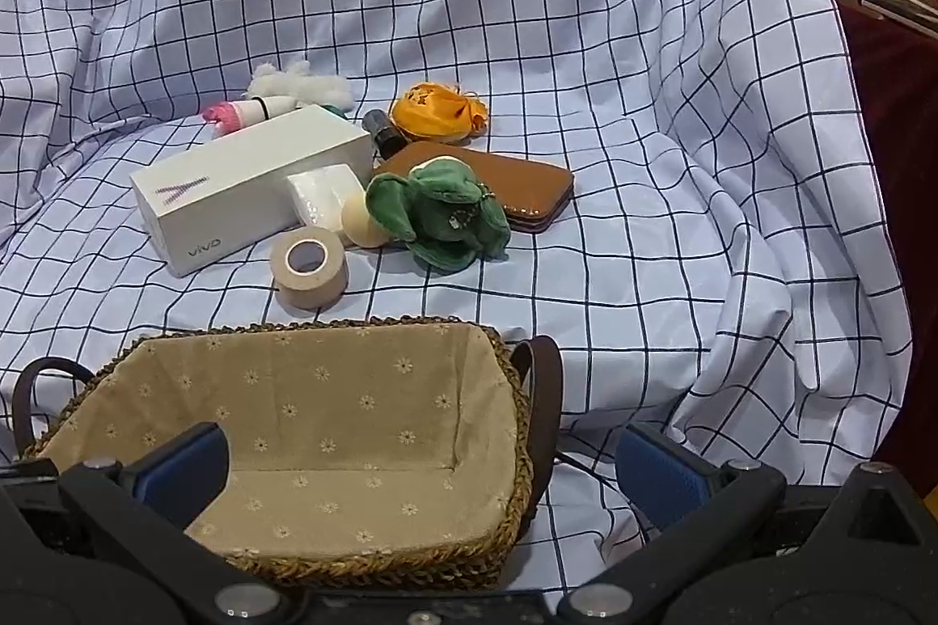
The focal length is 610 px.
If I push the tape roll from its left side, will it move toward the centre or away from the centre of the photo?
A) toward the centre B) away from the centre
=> A)
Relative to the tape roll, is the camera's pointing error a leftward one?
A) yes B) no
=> B)
